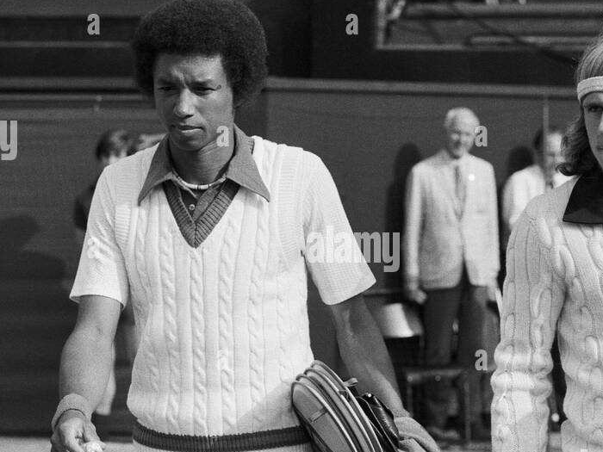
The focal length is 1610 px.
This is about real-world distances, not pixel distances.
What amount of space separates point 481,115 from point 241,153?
710 centimetres

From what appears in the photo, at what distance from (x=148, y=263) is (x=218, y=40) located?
0.53m

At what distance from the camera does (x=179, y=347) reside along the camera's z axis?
360cm

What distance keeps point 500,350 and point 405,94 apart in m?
7.17

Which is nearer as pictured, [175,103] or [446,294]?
[175,103]

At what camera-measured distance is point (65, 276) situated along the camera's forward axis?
10.6 meters

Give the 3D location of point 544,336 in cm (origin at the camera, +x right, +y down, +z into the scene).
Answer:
(53, 24, 349)

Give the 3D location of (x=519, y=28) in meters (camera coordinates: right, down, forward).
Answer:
(1.68, -1.52, 12.40)

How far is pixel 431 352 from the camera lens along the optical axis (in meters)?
10.3

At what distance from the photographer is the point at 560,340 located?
3.55 m

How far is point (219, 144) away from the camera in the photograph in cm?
369

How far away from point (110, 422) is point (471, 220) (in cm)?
266

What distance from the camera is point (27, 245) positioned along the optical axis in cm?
1062

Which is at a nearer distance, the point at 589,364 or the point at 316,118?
the point at 589,364

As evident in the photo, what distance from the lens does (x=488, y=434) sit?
10.4m

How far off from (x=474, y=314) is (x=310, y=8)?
310 centimetres

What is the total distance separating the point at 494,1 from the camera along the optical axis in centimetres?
1276

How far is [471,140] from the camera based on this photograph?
10.3 m

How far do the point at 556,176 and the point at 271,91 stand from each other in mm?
1888

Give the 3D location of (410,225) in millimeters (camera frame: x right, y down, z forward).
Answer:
(697, -6, 10272)
